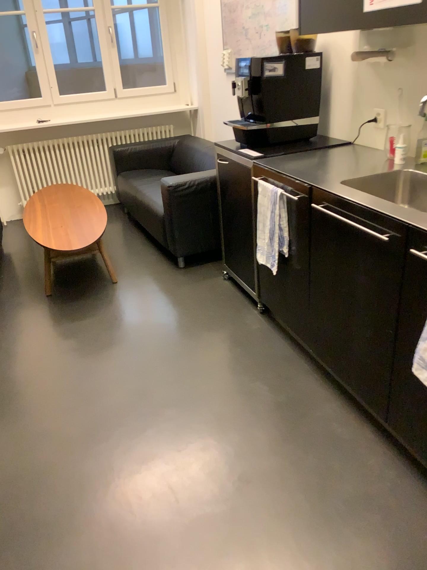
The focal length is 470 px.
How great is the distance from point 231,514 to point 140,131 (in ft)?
13.5

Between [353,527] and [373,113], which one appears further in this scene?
[373,113]

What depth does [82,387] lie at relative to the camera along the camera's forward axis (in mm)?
2266

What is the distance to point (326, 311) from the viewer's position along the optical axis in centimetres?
203

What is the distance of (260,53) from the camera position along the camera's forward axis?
11.1ft

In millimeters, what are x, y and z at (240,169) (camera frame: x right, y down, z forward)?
(152, -600, 2598)

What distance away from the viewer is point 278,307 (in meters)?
2.50

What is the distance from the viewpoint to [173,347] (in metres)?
2.52

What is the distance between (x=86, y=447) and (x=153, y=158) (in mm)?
3256

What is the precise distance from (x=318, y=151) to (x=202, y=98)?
2.45 metres

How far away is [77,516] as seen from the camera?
1.62 meters

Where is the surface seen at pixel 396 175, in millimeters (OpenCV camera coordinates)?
(803, -450, 2074)

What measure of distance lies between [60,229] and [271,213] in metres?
1.64

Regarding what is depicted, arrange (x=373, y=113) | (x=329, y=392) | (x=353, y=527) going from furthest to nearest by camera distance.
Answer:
(x=373, y=113) → (x=329, y=392) → (x=353, y=527)

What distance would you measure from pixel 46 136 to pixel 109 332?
2638 millimetres

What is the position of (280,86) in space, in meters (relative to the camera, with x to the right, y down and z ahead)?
(0.36, -1.02, 2.51)

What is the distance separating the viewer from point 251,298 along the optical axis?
116 inches

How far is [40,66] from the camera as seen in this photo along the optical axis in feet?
14.3

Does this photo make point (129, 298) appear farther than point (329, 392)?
Yes

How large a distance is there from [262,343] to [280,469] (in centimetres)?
85

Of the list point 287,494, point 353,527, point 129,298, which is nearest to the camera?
point 353,527

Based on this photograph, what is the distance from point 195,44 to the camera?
14.9 ft
